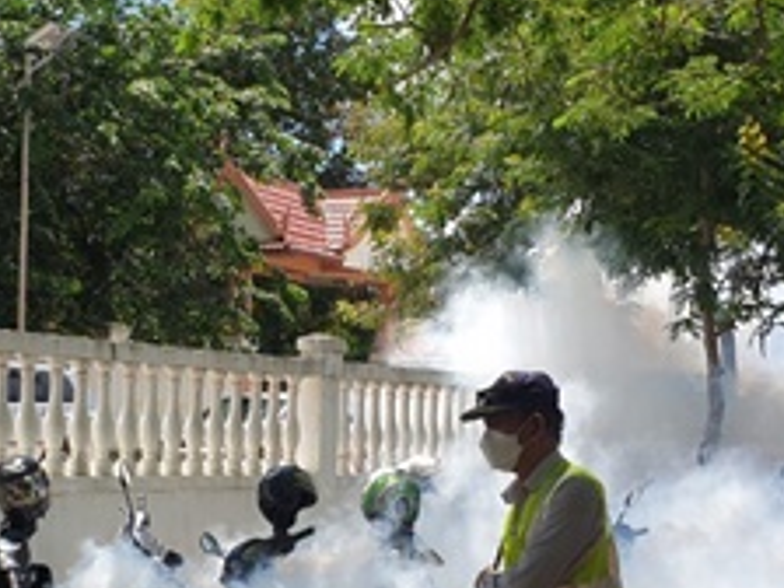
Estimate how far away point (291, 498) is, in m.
8.008
